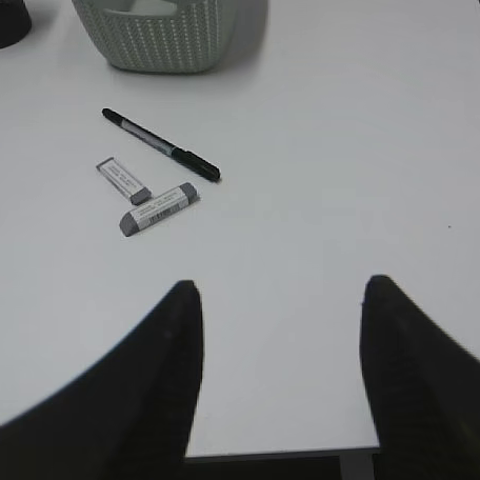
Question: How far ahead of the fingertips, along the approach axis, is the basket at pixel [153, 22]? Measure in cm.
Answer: That'd be 39.6 centimetres.

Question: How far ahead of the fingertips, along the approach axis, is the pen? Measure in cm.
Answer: That'd be 34.1 centimetres.

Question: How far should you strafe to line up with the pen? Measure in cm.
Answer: 10.4 centimetres left, roughly.

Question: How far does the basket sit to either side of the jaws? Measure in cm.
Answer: It's 11.1 centimetres left.

